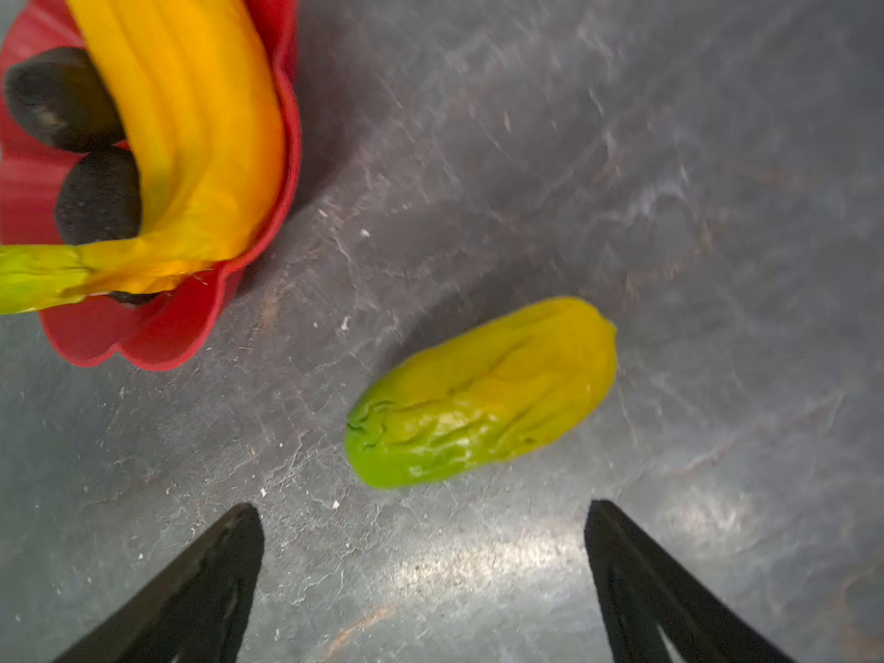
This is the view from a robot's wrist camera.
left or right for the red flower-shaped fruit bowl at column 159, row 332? That's left.
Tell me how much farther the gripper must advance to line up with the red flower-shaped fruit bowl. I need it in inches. That'd be 4.8 inches.
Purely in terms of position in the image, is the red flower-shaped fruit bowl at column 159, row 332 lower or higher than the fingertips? The red flower-shaped fruit bowl at column 159, row 332 is higher in the image.
